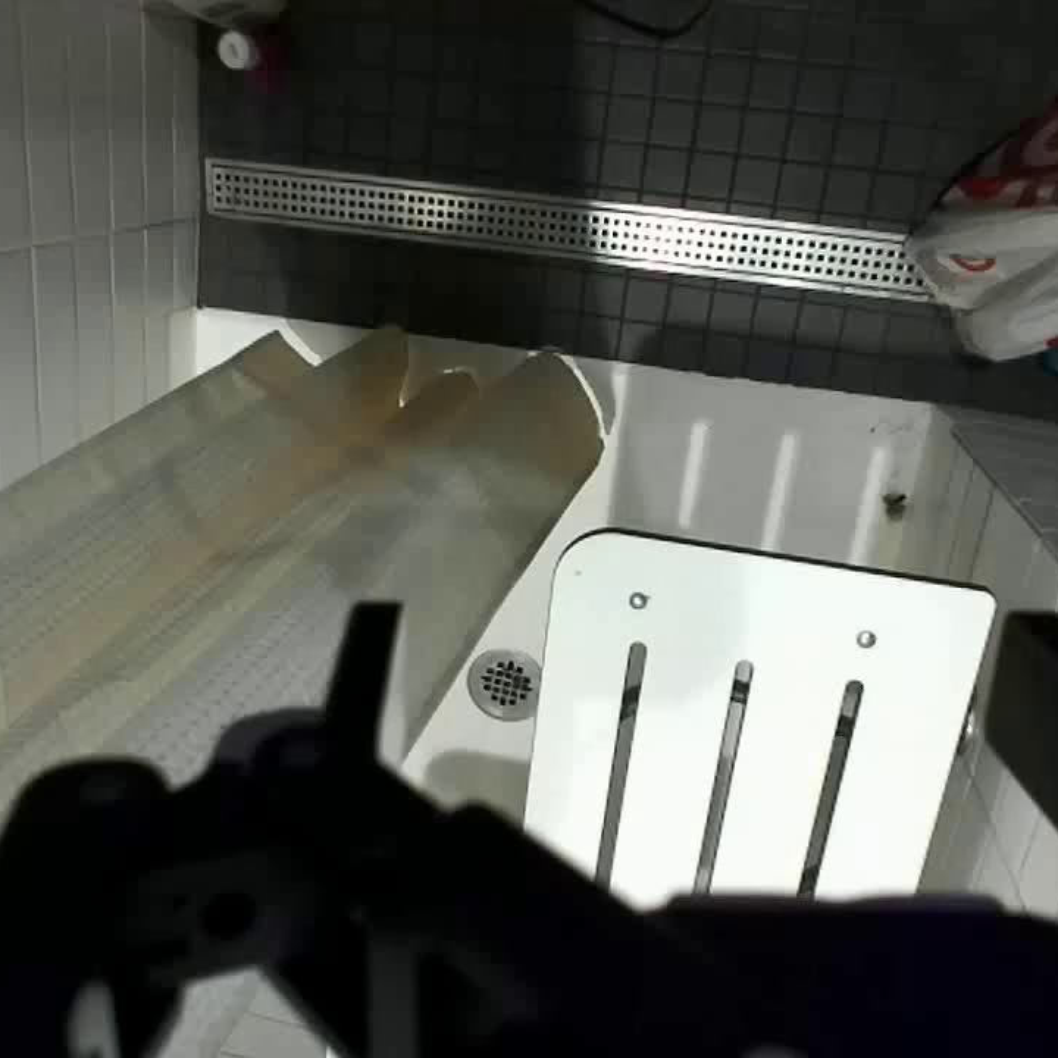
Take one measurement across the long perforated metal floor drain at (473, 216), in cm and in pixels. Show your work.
Real size ≈ 84.6 cm
Edges: (208, 185), (912, 268)
Size in the image = √((912 − 208)² + (268 − 185)²) = 709 px
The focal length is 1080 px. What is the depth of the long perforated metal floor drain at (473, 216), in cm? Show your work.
Distance from the camera = focal length × real size ÷ size in the image = 1080 × 84.6 ÷ 709 = 128.9 cm
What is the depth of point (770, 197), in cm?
120.5
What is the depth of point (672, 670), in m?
0.925
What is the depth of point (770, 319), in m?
1.253
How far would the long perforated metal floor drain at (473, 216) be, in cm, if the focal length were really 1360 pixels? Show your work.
Distance from the camera = focal length × real size ÷ size in the image = 1360 × 84.6 ÷ 709 = 162.3 cm
